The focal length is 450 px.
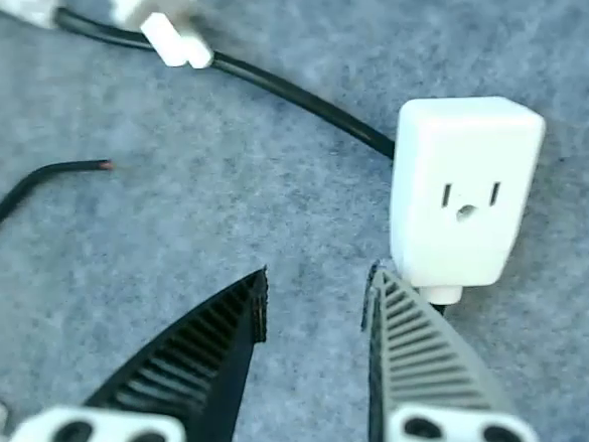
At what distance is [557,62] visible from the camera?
0.12 meters

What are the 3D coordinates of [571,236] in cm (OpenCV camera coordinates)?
(7.9, 0.4, 13.2)

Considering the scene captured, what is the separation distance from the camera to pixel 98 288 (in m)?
0.17

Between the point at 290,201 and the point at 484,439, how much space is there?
0.09 metres

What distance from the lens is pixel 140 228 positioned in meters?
0.16

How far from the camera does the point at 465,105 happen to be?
11.5 centimetres

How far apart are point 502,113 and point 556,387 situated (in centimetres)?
9.6

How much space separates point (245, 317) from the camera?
113mm

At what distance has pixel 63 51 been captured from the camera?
0.470 ft

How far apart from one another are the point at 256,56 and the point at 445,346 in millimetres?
92

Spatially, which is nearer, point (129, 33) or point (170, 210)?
point (129, 33)

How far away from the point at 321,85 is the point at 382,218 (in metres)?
0.04

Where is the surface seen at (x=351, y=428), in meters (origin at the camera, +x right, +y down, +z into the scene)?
(0.022, 0.078, 0.172)

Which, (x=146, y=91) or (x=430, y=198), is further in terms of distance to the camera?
(x=146, y=91)

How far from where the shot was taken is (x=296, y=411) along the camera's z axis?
0.576ft

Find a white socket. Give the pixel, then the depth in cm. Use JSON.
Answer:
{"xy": [464, 202], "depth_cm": 11.5}

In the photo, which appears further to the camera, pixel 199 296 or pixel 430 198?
pixel 199 296

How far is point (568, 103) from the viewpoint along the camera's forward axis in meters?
0.12
